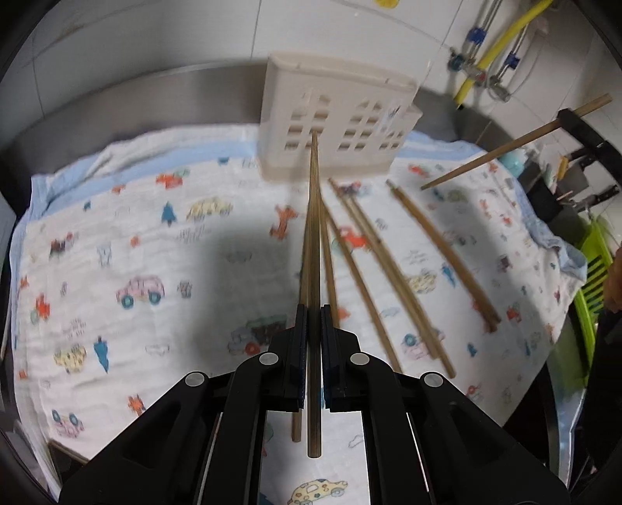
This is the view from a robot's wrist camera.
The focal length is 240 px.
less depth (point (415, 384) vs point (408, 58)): point (415, 384)
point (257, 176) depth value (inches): 10.8
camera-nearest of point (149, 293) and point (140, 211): point (149, 293)
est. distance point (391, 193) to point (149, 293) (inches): 12.2
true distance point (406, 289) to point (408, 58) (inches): 15.6
